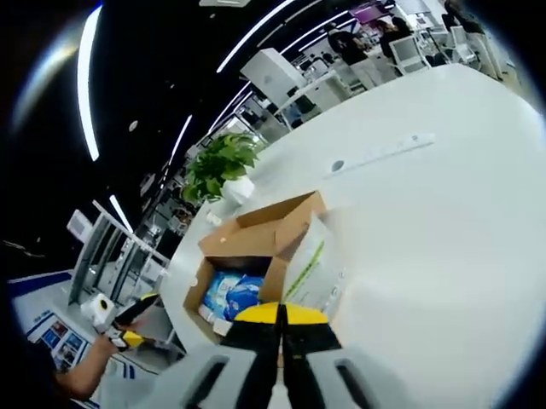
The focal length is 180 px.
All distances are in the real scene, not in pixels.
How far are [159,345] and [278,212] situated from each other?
2602mm

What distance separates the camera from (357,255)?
0.25 m

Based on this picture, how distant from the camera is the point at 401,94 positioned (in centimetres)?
40.7

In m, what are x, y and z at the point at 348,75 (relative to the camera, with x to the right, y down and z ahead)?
(1.035, -2.211, 1.945)

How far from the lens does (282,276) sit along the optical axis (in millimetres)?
233

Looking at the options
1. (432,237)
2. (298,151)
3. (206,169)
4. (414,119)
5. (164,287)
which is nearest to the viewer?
(432,237)

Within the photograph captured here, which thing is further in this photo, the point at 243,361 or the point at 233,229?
the point at 233,229

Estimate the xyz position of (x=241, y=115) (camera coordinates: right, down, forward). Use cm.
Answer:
(-145.2, -379.9, 565.5)

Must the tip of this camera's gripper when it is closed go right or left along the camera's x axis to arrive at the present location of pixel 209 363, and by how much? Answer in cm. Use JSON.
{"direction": "left", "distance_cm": 3.6}

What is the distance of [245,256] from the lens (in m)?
0.29

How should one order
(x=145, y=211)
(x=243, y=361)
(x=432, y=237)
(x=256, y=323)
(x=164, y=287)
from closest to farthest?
(x=243, y=361)
(x=256, y=323)
(x=432, y=237)
(x=164, y=287)
(x=145, y=211)

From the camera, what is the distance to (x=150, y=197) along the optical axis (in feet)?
17.86

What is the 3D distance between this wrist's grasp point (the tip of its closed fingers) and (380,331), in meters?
0.13

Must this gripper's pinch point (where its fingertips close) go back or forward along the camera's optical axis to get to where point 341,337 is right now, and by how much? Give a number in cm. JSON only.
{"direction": "forward", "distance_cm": 5.6}

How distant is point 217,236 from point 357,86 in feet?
9.80

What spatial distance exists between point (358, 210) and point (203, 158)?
0.57 metres

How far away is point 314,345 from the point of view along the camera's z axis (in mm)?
63

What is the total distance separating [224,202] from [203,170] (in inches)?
17.68

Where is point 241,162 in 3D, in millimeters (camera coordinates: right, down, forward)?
(-157, -226, 673)

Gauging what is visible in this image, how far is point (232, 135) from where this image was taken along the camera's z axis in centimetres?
63.4

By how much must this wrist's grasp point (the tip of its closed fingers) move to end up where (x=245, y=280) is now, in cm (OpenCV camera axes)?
(-7.0, 4.6, 15.3)

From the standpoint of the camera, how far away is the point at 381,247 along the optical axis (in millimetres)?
225

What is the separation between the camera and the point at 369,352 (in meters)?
0.15

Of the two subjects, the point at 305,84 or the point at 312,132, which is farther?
the point at 305,84

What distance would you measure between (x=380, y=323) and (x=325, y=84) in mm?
3165

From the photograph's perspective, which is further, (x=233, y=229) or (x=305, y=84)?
(x=305, y=84)

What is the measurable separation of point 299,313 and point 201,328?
26.9 centimetres
